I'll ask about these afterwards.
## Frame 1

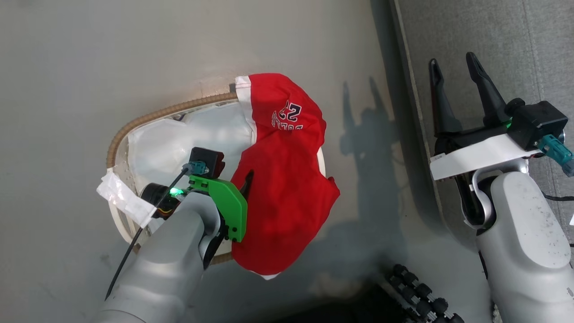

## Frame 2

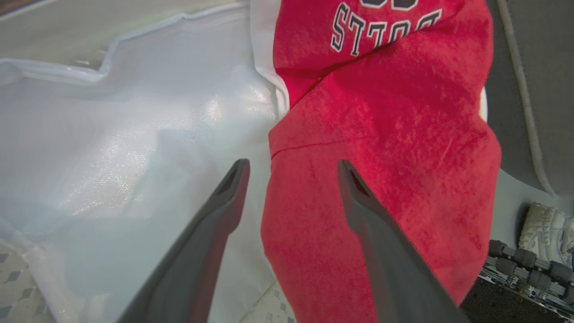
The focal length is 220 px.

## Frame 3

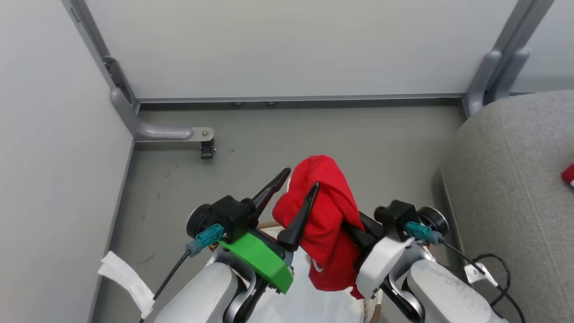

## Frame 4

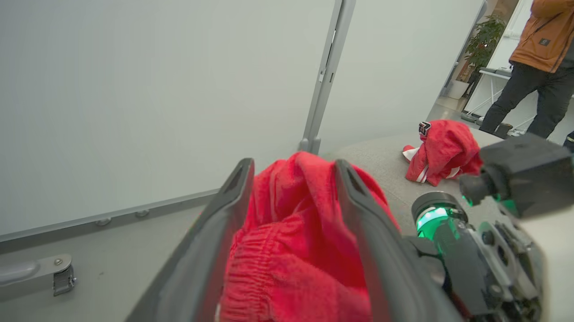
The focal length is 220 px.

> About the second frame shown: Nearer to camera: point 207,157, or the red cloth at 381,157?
The red cloth at 381,157
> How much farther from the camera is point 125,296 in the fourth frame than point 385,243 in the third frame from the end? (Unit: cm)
41.8 cm
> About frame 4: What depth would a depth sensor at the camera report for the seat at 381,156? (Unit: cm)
58.1 cm
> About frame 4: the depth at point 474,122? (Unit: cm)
293.0 cm
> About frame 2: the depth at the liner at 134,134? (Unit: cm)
15.9 cm
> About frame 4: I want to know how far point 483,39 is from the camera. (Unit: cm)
315.9 cm
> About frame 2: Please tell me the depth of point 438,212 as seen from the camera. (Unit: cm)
14.0 cm
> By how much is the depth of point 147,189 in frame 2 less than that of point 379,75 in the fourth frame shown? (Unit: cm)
78.5 cm
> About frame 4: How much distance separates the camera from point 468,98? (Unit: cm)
336.0 cm
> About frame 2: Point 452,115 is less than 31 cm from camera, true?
Yes
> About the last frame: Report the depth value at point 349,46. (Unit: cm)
77.9 cm
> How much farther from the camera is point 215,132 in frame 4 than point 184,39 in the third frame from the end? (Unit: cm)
51.2 cm
